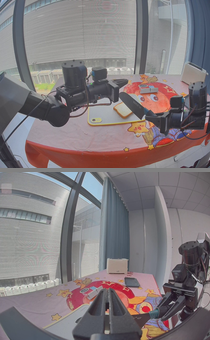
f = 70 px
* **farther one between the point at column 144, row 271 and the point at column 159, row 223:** the point at column 144, row 271
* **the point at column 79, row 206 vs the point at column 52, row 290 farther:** the point at column 79, row 206
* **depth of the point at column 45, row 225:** 0.56 metres
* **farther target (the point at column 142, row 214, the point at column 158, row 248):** the point at column 142, row 214
